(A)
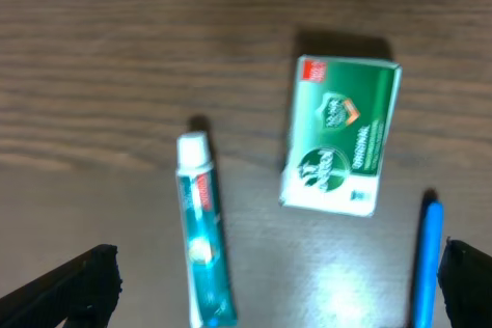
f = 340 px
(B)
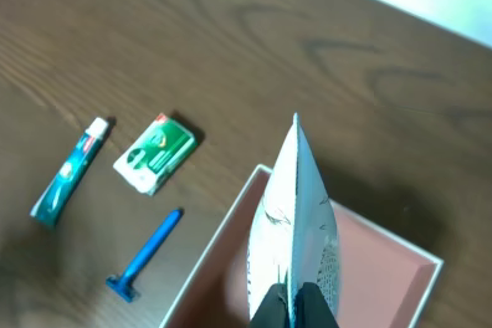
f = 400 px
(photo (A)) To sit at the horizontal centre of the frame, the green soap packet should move left.
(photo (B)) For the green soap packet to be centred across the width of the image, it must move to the right.
